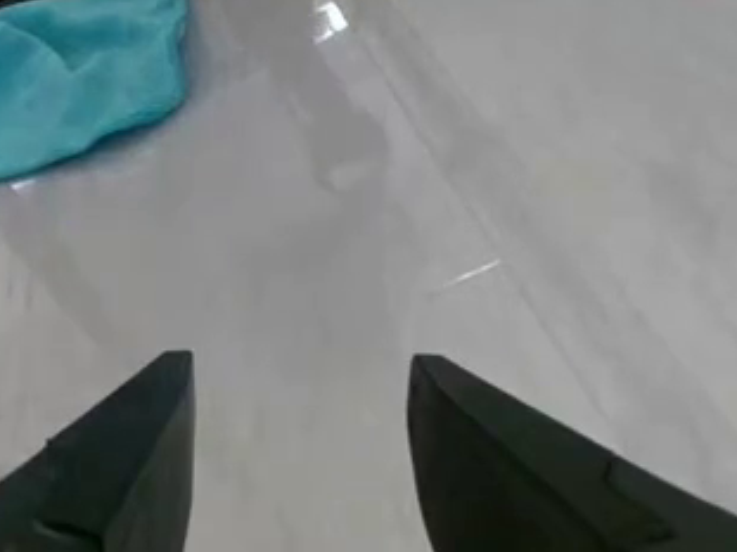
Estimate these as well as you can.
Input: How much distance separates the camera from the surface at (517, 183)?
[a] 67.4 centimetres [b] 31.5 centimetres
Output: b
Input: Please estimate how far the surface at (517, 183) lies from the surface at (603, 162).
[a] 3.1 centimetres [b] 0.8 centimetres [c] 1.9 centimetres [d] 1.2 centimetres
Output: a
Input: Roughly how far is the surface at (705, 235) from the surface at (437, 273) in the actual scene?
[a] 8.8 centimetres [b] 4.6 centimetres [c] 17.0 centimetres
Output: a
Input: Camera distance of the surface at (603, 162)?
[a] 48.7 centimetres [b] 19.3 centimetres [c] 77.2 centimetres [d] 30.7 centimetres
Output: d
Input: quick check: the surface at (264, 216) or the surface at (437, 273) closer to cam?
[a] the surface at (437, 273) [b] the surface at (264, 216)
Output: a
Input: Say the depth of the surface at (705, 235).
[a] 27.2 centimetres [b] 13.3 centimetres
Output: a
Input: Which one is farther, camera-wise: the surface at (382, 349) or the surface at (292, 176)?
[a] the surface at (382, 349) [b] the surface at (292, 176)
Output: b
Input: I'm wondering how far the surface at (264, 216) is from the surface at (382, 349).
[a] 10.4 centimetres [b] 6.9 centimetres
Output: a
